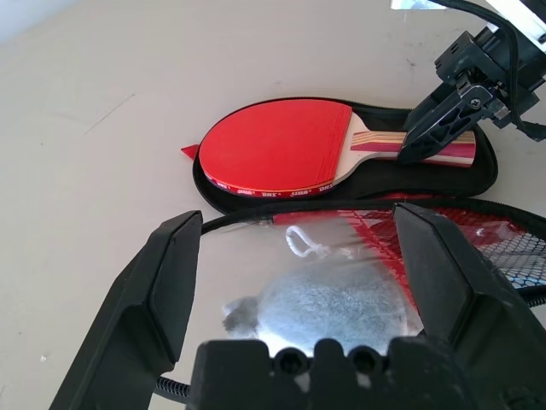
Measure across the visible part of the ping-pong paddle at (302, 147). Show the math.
Actual size ≈ 19.0 cm
Edges: (199, 150), (400, 145)
Size in the image = √((400 − 199)² + (150 − 145)²) = 201 px
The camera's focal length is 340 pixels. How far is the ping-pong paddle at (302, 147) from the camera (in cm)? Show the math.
Depth = focal length × actual size ÷ size in the image = 340 × 19.0 ÷ 201 = 32.1 cm
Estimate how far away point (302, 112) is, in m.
0.352
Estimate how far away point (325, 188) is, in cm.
28.8
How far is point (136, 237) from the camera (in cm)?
31.1
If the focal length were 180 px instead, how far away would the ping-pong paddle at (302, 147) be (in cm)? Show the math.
Depth = focal length × actual size ÷ size in the image = 180 × 19.0 ÷ 201 = 17.0 cm
